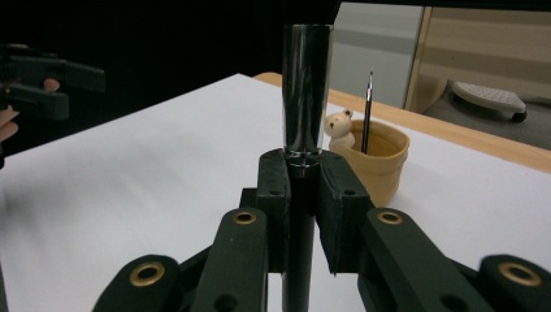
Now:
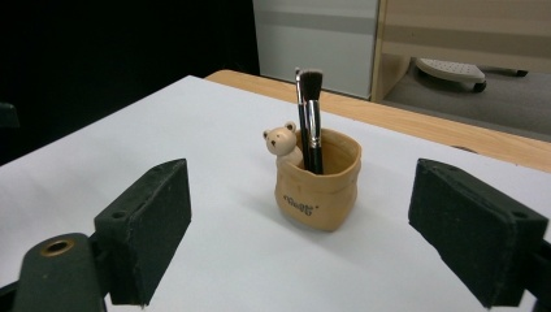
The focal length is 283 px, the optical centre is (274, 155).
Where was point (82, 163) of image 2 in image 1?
[144, 138]
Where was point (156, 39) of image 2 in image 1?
[204, 43]
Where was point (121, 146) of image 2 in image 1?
[178, 127]
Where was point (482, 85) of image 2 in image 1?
[522, 115]
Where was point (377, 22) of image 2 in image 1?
[417, 44]
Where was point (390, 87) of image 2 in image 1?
[424, 109]
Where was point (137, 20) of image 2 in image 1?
[189, 23]
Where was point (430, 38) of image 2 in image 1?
[471, 63]
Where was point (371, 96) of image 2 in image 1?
hidden
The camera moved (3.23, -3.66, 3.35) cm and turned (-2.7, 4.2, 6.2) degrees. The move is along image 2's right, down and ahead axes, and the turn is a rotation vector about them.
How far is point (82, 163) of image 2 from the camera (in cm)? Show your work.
Match in image 1: (144, 138)
Lens distortion: small
Corrected for the turn = (144, 138) rotated by (2.7, -4.2, -6.2) degrees = (116, 140)
Parallax in x = 116 - 82 = 34 px
Pixels from centre = 116 - 274 = -158 px
Depth = (focal length * move right - pixels from centre * move ahead) / parallax = (283 * 3.23 - (-158) * 3.35) / 34 = (914.09 - (-529.3)) / 34 = 1443.39 / 34 = 42.5 cm
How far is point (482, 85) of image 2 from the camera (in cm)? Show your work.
Match in image 1: (522, 115)
Lens distortion: small
Corrected for the turn = (522, 115) rotated by (2.7, -4.2, -6.2) degrees = (484, 80)
Parallax in y = 80 - 85 = -5 px, too small to triangulate
Depth ~ 159.7 cm
